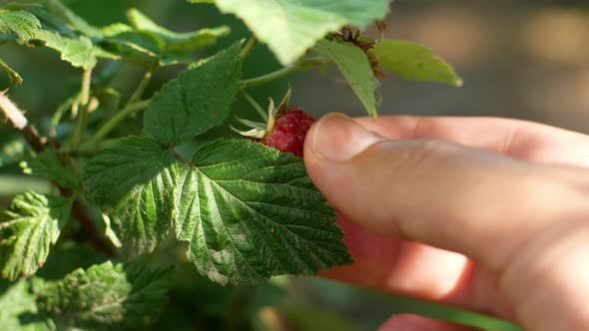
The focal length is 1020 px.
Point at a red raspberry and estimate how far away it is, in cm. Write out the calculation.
Position in the image: (290, 132)
Edges: (275, 148), (306, 114)
Size in pixels = sqrt((306 - 275)**2 + (148 - 114)**2) = 46 px
Physical size ~ 1.1 cm
Distance from the camera = focal length * physical size / size in pixels = 1020 * 1.1 / 46 = 24.4 cm
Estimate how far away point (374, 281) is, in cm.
31.2
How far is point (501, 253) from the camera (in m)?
0.215
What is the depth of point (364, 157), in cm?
23.2
